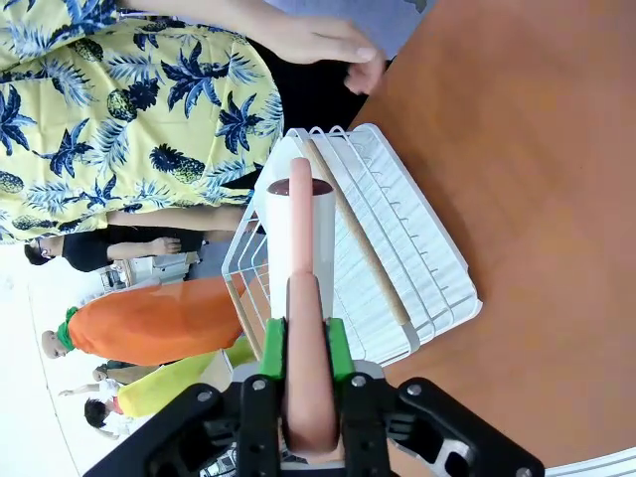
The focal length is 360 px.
Is the spot at [22, 315] nearer to the camera than the spot at [357, 326], or the other way round?
A: the spot at [357, 326]
B: the spot at [22, 315]
=> A
Which of the spot at [36, 201] and the spot at [568, 35] is at the front, depth-wise?
A: the spot at [36, 201]
B: the spot at [568, 35]
=> B
Pick the nearer of the spot at [513, 33] and the spot at [53, 449].
A: the spot at [53, 449]
B: the spot at [513, 33]
=> B
Estimate the camera's range to the spot at [373, 328].
A: 60.1 cm
B: 27.6 cm
=> A
